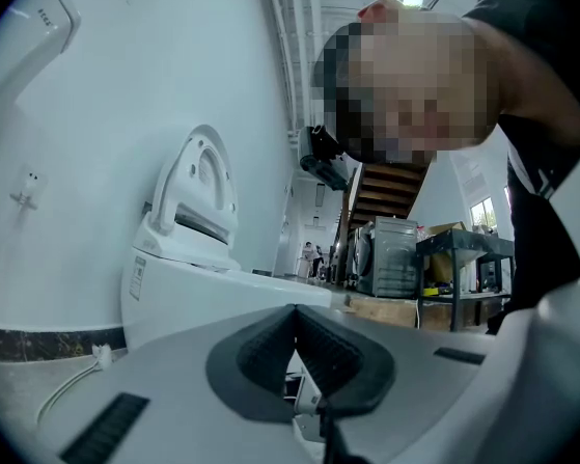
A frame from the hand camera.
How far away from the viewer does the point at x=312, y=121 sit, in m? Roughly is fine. 2.0
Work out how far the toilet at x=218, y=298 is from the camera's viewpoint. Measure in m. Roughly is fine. 0.3
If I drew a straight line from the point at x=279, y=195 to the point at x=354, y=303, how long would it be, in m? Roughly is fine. 1.7
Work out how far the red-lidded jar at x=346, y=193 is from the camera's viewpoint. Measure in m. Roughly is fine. Can't see any red-lidded jar.
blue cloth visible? No.
